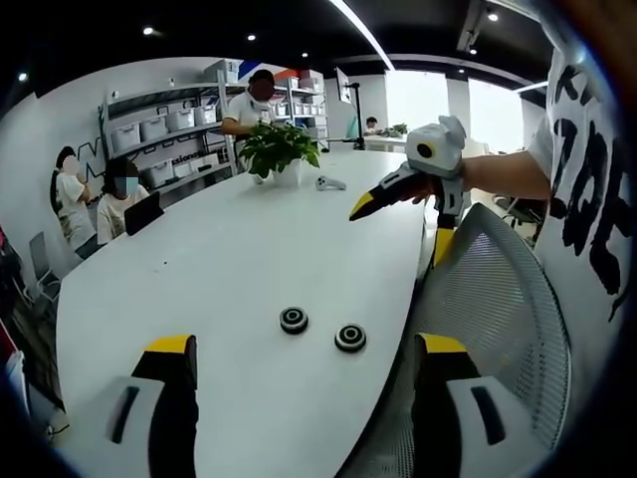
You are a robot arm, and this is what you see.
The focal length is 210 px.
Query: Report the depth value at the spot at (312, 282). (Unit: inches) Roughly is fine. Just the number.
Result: 15
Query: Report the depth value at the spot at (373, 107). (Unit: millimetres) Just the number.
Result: 4335
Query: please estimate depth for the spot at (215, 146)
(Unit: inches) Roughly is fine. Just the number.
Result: 100
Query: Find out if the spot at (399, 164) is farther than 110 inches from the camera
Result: no
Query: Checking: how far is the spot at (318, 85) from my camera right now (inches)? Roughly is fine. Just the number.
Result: 141
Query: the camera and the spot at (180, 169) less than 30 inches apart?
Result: no
